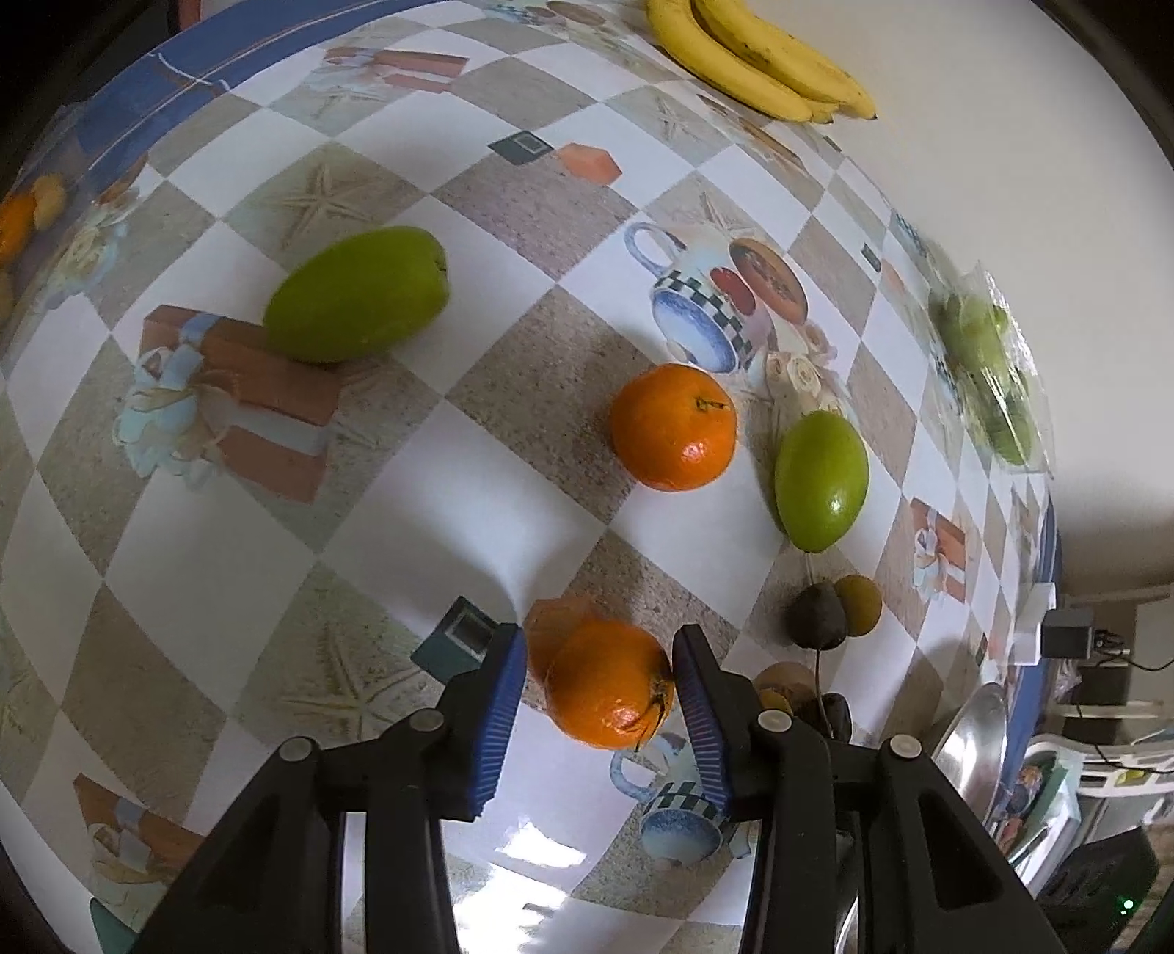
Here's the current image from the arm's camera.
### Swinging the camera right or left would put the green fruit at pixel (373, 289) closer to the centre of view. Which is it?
Left.

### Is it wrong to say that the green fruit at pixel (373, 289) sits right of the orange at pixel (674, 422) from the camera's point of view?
Yes.

